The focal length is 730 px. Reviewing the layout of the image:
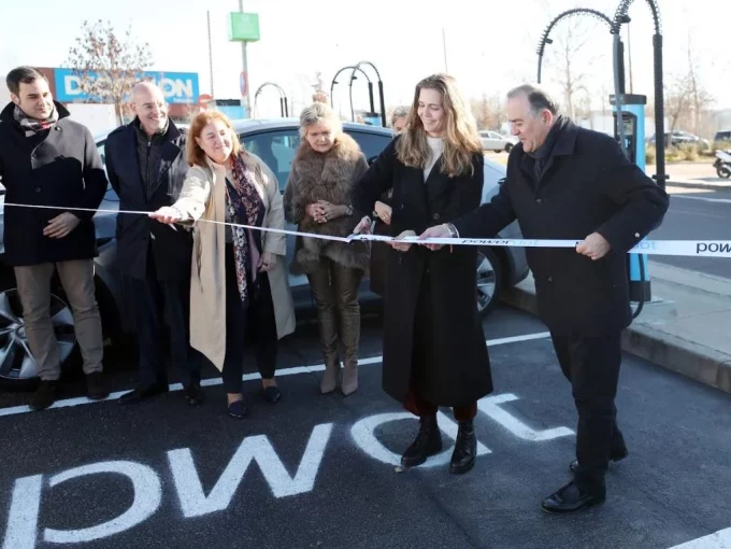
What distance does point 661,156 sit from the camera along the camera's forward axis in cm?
521

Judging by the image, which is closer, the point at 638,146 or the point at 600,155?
the point at 600,155

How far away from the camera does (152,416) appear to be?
4300mm

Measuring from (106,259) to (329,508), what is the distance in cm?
240

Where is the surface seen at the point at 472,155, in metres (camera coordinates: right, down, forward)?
(0.49, -0.54, 3.34)

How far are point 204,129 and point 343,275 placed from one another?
1154mm

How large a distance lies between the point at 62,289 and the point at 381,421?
221 cm

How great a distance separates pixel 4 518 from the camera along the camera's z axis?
3182 mm

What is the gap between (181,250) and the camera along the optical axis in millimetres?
4159

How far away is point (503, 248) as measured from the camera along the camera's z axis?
5.88 meters

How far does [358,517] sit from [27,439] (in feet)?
6.67

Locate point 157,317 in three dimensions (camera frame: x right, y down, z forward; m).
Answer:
(-1.25, 0.26, 4.44)

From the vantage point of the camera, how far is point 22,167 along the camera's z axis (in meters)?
4.19

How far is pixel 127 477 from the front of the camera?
3.51 meters

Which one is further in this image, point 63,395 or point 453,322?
point 63,395

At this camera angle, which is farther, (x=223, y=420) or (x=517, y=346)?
(x=517, y=346)

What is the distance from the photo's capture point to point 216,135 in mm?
3942

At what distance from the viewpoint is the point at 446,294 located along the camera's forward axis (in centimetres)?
338

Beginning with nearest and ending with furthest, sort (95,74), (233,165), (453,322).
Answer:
(453,322) < (233,165) < (95,74)

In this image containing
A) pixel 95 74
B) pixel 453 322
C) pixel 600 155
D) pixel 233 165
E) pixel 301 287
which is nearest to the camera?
pixel 600 155

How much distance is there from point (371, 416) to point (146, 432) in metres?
1.25

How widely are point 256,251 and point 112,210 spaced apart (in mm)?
1058

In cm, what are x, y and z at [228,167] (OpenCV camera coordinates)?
(-76, -60, 410)
